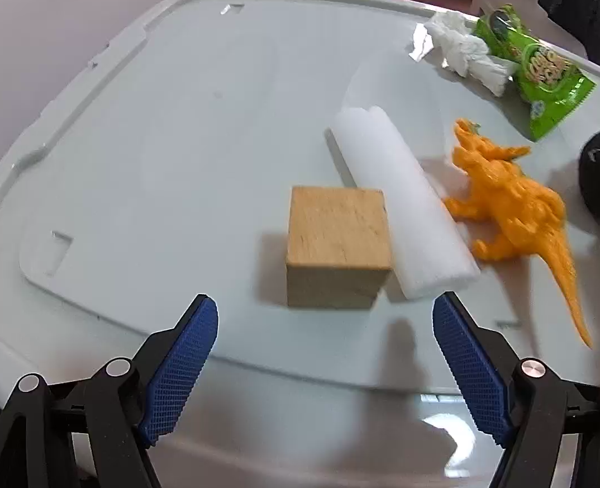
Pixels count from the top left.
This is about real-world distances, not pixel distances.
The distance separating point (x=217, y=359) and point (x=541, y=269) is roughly 0.163 m.
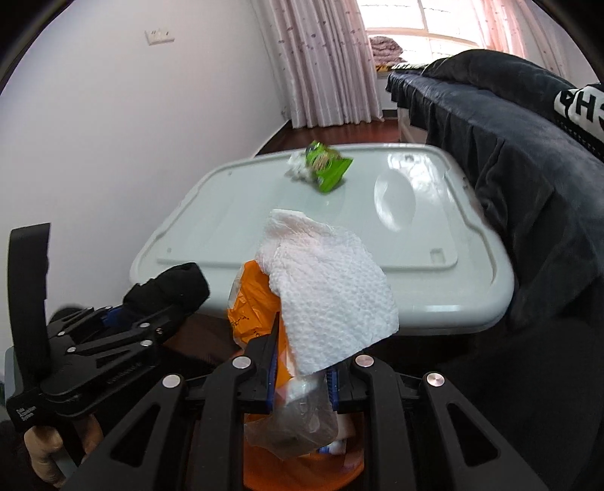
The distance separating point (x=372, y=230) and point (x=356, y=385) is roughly 0.269 m.
